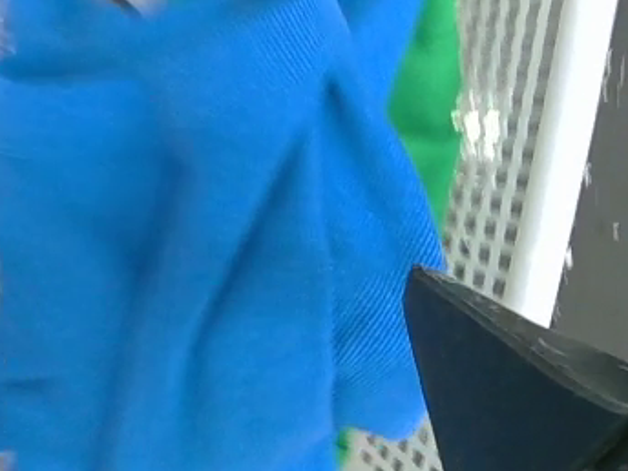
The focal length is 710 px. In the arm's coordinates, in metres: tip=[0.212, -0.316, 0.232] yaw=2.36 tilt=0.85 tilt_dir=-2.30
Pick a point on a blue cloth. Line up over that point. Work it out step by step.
Blue cloth: at (210, 214)
Spot straight below the gripper: (215, 252)
Gap right in the image ≈ -0.001 m
Gap up in the image ≈ 0.011 m
Image right, in the arm's axes = (cos(yaw), sin(yaw)) = (cos(2.36), sin(2.36)) = (-0.710, 0.704)
Image up, in the arm's axes = (-sin(yaw), cos(yaw)) = (-0.704, -0.710)
Move = gap right × image right + gap up × image up = -0.001 × (-0.710, 0.704) + 0.011 × (-0.704, -0.710) = (-0.007, -0.009) m
Target = tip + move = (0.212, -0.316) + (-0.007, -0.009) = (0.205, -0.325) m
Distance to move = √((-0.007)² + (-0.009)²) = 0.011 m
Already lined up (within 0.02 m)? 0.011 < 0.02, so yes
